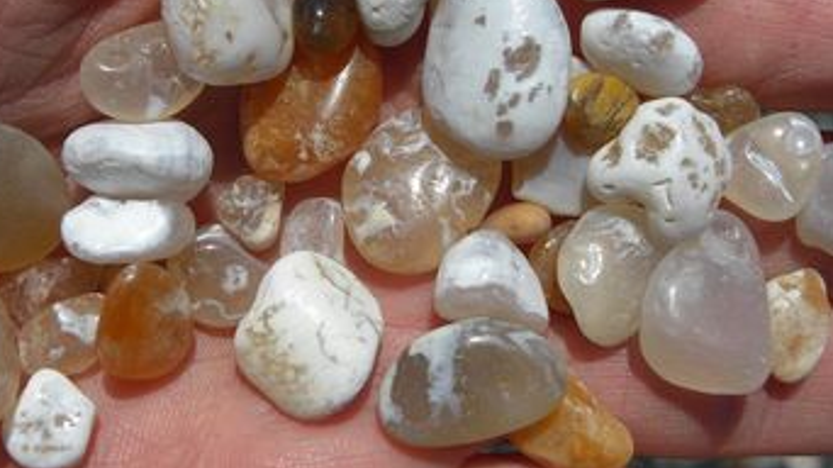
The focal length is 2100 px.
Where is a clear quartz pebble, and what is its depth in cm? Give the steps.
Location: (471, 383)
Endpoints: (378, 408), (563, 361)
Span in pixels = sqrt((563 - 378)^2 + (408 - 361)^2) = 191 px
True span ≈ 2.1 cm
Depth = focal length * true span / span in pixels = 2100 * 2.1 / 191 = 23.1 cm
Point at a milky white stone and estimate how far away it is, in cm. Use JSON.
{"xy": [495, 52], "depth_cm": 23.5}
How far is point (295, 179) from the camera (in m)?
0.24
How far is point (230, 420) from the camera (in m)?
0.23
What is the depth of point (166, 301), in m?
0.23
